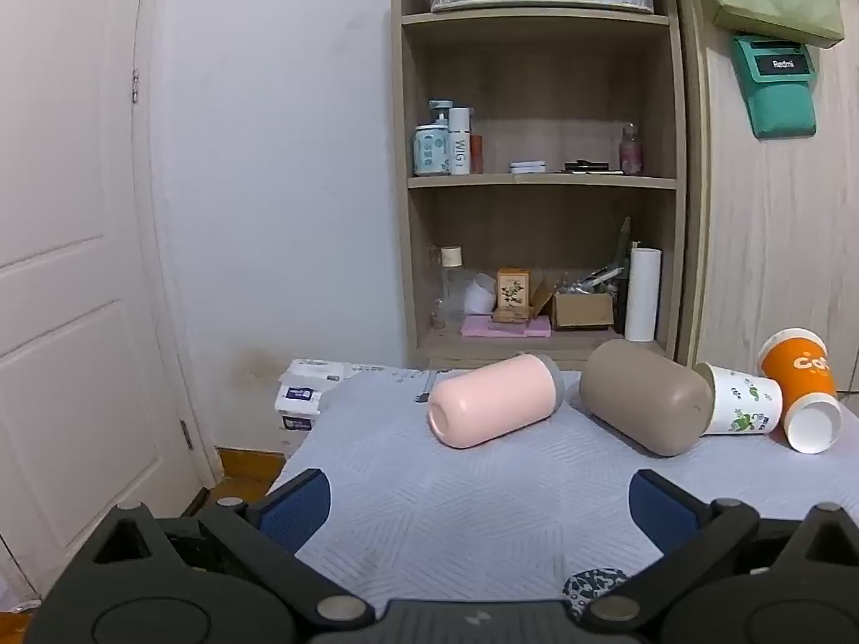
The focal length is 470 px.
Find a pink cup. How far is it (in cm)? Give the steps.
Location: (494, 400)
Opposite edges: (428, 421), (563, 380)
Apparent size = sqrt((563 - 428)^2 + (421 - 380)^2) = 141 px
Actual size ≈ 12.5 cm
Distance = focal length * actual size / apparent size = 470 * 12.5 / 141 = 41.7 cm
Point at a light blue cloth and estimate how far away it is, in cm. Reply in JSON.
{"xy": [469, 503], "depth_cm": 32.1}
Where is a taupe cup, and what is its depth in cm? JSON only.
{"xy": [645, 397], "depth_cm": 35.9}
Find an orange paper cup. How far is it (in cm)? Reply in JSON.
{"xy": [804, 385], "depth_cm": 35.6}
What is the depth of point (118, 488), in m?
0.991
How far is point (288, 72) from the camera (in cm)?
99.2
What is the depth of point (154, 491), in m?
1.141
